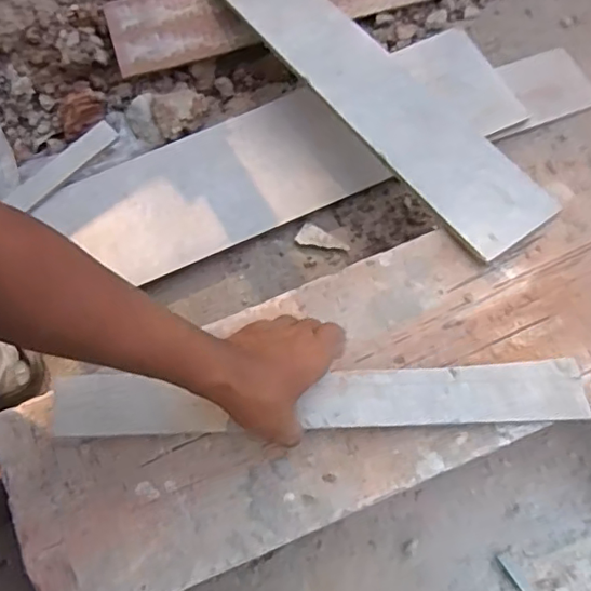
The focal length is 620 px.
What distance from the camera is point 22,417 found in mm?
540

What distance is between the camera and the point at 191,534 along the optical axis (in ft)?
1.687

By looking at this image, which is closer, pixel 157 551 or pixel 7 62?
pixel 157 551

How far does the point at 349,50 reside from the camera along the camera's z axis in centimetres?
72.1

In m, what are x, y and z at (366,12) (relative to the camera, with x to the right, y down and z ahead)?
(0.089, -0.374, 0.839)

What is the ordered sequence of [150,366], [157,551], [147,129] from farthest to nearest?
[147,129] > [157,551] > [150,366]

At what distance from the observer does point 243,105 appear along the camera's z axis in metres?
0.813

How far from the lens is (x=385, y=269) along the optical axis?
0.611m

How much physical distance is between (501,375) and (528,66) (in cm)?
46.4

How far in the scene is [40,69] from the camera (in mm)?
755

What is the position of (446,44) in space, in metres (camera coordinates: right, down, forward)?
(0.187, -0.321, 0.829)

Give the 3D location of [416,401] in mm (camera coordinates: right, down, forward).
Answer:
(97, 88, 545)

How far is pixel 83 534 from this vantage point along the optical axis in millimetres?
507

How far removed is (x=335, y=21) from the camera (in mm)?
746

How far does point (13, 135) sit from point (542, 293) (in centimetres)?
62.8

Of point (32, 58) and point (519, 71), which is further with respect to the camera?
point (519, 71)

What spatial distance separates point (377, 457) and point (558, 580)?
21.8 centimetres

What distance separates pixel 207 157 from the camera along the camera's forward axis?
72.9cm

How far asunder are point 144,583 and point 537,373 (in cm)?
37.1

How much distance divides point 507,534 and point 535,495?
4.8 cm

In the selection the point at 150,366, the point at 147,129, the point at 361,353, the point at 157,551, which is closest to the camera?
the point at 150,366

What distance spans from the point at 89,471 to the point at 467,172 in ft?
1.514
